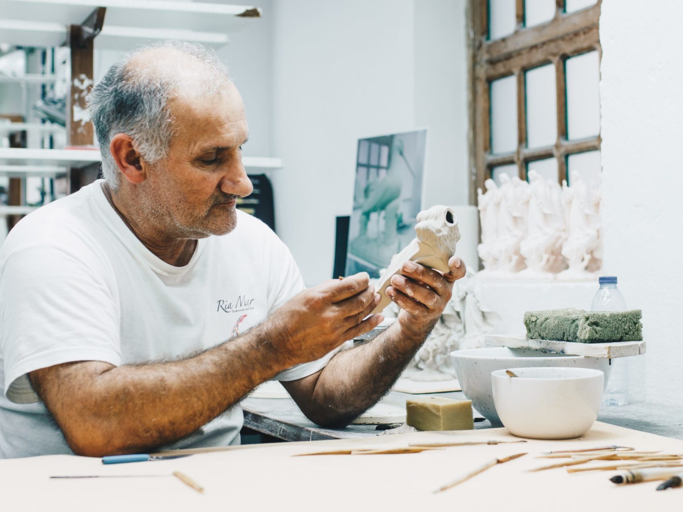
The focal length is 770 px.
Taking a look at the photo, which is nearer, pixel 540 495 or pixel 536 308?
pixel 540 495

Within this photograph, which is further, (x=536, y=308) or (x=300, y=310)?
(x=536, y=308)

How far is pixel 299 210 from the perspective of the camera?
429 cm

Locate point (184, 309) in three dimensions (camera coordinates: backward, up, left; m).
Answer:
(-1.39, -0.10, 0.28)

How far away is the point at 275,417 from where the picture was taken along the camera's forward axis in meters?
1.48

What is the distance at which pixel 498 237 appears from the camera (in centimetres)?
244

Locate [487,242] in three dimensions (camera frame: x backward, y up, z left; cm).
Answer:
(-249, 4, -47)

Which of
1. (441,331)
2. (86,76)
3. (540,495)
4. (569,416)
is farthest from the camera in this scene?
(86,76)

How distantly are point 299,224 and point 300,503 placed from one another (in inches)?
138

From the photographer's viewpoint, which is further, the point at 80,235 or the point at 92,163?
the point at 92,163

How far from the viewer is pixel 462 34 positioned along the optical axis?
132 inches

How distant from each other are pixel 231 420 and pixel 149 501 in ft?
2.06

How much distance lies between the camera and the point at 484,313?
7.19ft

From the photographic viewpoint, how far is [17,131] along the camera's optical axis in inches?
232

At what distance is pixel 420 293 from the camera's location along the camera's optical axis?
128cm

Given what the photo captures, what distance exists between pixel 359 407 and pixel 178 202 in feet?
1.61

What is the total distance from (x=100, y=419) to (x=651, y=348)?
1.20 metres

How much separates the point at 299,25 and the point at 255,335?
3.39 meters

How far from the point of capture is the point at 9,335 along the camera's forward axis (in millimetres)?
1161

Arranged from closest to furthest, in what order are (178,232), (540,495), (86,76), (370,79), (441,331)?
(540,495)
(178,232)
(441,331)
(86,76)
(370,79)

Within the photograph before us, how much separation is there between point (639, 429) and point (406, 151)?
1938mm

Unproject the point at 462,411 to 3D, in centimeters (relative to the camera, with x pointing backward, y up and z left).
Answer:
(-125, -25, -20)

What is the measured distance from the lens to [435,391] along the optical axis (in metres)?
1.87
